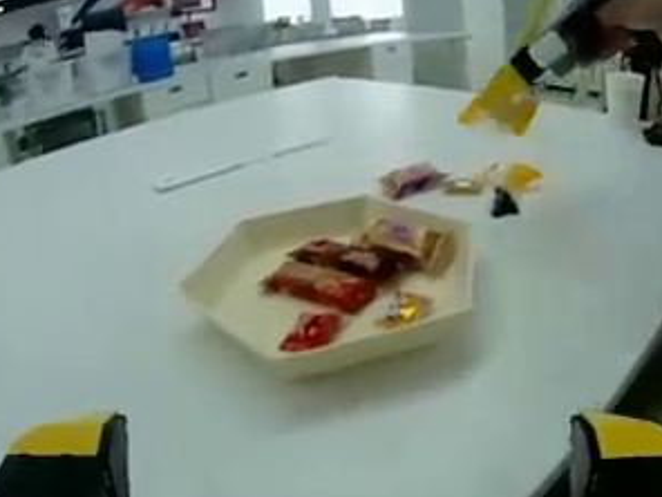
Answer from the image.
- So which is further, the surface at (x=227, y=191) or the surface at (x=354, y=381)? Reply in plain English.
- the surface at (x=227, y=191)
- Between the surface at (x=213, y=413) and the surface at (x=227, y=191), how far is it? Reply in plain English.
- 37.3 cm
- Report the depth value at the surface at (x=126, y=184). Reply in plain English.
- 67.4 cm from the camera.
- Depth reading at the surface at (x=220, y=63)? Reply in plain English.
- About 246.4 cm.
- Is the distance from the camera to the surface at (x=213, y=413) smaller than the distance from the camera to the surface at (x=242, y=86)?
- yes
- Estimate how far from the lens the surface at (x=298, y=350) is. Reply in plain English.
- I'd say 28.4 cm.
